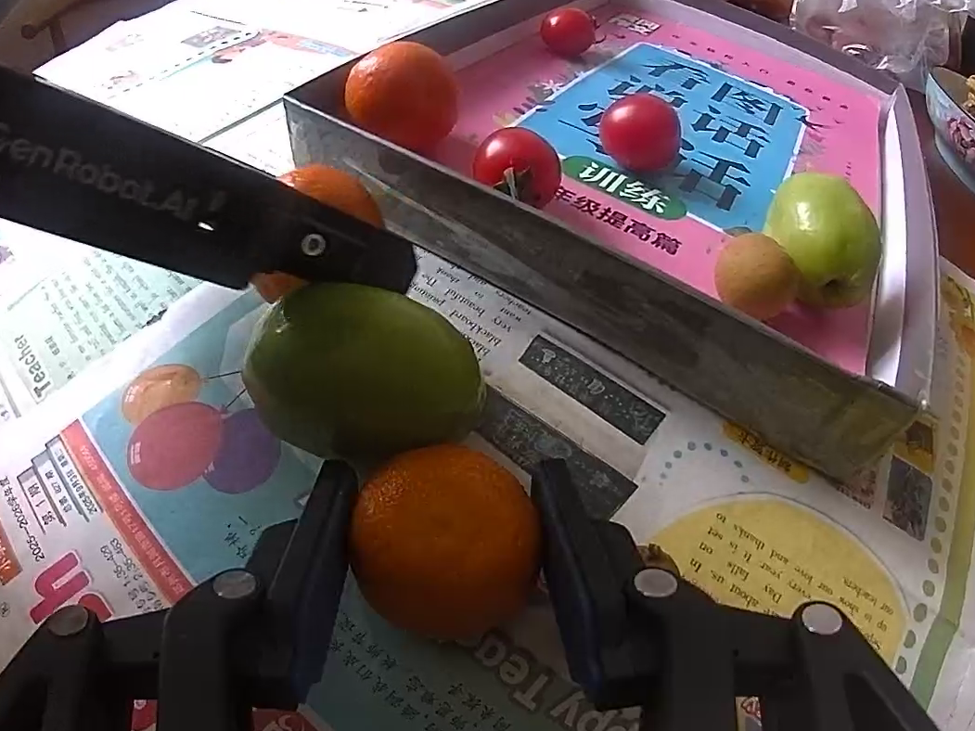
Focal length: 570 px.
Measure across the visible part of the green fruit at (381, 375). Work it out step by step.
Physical size ≈ 5.3 cm
Endpoints: (245, 359), (483, 387)
Size in pixels = √((483 - 245)² + (387 - 359)²) = 240 px
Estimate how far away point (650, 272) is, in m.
0.13
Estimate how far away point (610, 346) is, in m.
0.16
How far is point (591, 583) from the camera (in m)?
0.08
